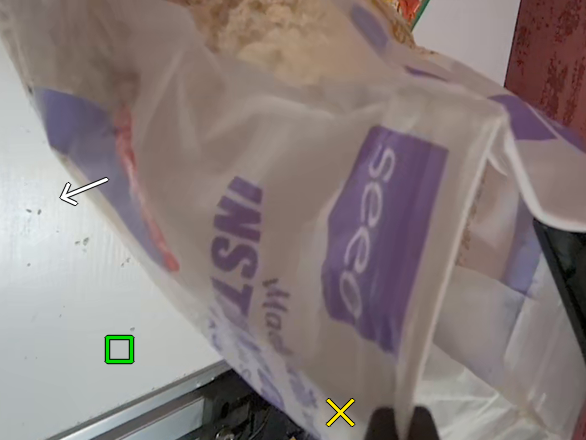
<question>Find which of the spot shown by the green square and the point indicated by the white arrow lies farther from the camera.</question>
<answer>The spot shown by the green square, it's more distant.</answer>
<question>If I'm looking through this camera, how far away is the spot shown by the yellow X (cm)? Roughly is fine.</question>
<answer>Its depth is about 11 cm.</answer>
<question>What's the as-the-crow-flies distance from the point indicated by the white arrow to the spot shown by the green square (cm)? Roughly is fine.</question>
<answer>Approximately 10 cm.</answer>
